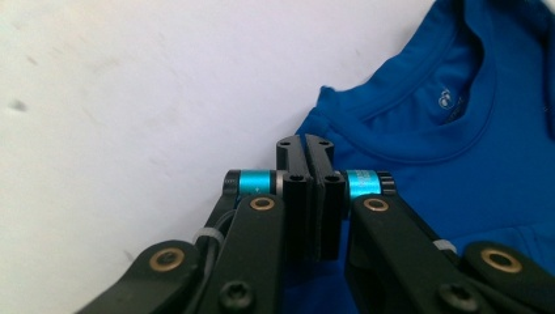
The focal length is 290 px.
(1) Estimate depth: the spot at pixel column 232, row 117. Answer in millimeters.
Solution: That's 149 mm.
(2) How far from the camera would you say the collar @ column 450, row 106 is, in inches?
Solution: The collar @ column 450, row 106 sits about 6.3 in away.
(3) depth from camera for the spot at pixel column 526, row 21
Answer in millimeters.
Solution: 203 mm, roughly.
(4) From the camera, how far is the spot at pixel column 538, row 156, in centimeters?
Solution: Somewhere near 14.6 cm.
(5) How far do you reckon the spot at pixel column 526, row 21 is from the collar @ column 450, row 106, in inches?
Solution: Best guess: 4.5 in.
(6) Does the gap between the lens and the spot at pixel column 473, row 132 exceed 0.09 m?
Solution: yes
